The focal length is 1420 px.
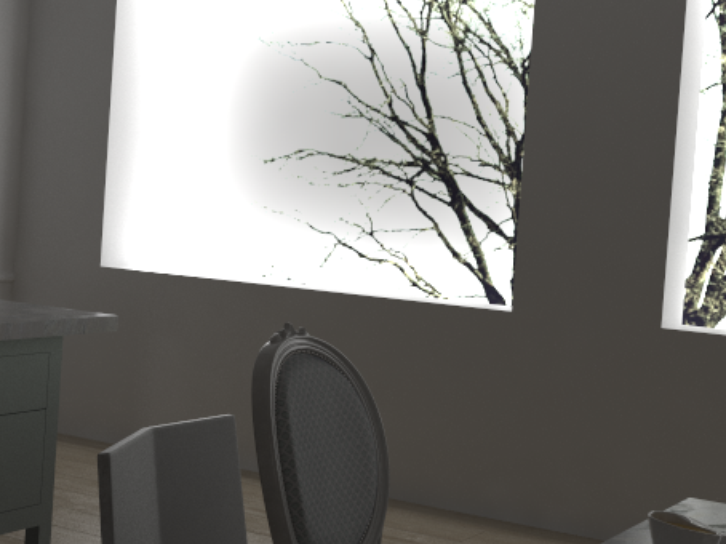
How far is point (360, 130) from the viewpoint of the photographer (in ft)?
17.9

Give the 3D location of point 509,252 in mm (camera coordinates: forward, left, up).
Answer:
(5192, -523, 73)

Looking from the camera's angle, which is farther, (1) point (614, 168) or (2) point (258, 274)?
(2) point (258, 274)

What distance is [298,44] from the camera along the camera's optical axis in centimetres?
559

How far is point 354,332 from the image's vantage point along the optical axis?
5030mm

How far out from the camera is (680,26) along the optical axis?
4474 mm

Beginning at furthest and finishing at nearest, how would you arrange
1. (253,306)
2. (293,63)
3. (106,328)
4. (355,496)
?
(293,63) → (253,306) → (106,328) → (355,496)

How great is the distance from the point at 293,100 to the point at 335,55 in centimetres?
25

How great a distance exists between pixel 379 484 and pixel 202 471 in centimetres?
58

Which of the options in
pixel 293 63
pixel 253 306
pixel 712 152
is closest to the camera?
pixel 712 152

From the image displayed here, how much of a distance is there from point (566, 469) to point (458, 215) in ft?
3.56

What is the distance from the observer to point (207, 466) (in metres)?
1.82

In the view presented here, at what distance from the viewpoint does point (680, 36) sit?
4.47 m

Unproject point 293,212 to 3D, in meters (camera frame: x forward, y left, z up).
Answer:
(5.61, 0.28, 0.24)

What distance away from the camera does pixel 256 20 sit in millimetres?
5683

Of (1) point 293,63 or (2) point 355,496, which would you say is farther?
(1) point 293,63

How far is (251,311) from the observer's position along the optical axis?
523cm

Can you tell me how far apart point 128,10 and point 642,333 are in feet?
7.92

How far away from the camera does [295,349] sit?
2.22 meters

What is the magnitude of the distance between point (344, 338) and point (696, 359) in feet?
4.02

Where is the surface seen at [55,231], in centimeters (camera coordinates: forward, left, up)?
(567, 125, 17)

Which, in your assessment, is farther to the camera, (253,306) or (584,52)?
(253,306)

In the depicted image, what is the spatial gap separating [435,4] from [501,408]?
156 cm
